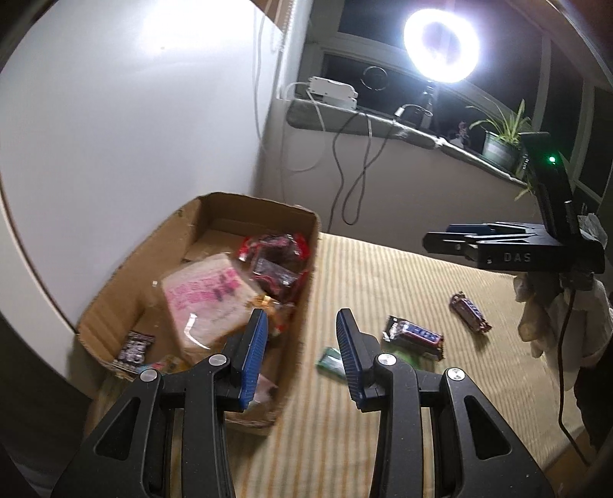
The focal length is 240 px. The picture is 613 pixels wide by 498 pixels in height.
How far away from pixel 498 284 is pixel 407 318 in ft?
0.924

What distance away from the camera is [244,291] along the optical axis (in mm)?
193

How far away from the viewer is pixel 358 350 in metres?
0.082

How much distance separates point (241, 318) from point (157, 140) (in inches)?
7.62

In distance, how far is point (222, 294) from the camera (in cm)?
19.1

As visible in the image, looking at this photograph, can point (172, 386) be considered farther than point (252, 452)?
No

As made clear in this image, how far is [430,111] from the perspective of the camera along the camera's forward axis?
0.560 meters

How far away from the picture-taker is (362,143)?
563 millimetres

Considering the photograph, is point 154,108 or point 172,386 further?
point 154,108

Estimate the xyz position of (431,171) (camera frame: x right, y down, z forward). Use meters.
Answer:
(0.372, -0.237, 0.572)

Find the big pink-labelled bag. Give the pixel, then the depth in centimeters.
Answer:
(207, 303), 18.0 centimeters

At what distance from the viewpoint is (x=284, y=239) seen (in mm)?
280

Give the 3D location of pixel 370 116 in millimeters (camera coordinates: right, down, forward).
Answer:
(181, -359, 522)

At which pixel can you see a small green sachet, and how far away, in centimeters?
(331, 361), 20.5 centimeters

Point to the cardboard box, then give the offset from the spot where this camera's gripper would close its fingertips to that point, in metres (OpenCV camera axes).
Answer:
(115, 303), offset (-0.168, 0.010, 0.031)

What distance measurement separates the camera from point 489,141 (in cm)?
55.7

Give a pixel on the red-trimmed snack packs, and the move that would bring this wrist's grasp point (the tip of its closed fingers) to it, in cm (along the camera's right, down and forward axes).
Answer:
(275, 261), offset (-2.8, -2.7, 13.0)

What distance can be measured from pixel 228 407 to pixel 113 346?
0.173 metres

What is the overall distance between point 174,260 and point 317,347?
7.61 inches

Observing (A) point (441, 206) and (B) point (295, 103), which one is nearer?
(B) point (295, 103)

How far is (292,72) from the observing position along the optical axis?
2.043 feet
